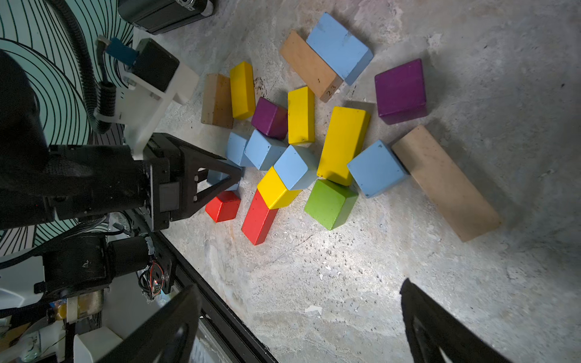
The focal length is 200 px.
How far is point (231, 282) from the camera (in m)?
0.284
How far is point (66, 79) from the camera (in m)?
0.477
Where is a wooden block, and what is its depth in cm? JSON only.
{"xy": [464, 208], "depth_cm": 13.0}
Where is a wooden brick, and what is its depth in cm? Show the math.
Pixel: (216, 103)
Endpoints: (203, 99), (231, 101)
Size in the image = √((231 - 203)² + (101 - 99)²) = 28 px
Physical size ≈ 3.7 cm
Distance from the camera = focal length × physical size / size in the image = 200 × 3.7 / 28 = 26.4 cm
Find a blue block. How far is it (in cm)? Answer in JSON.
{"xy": [336, 44], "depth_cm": 18.0}
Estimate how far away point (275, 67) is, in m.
0.240
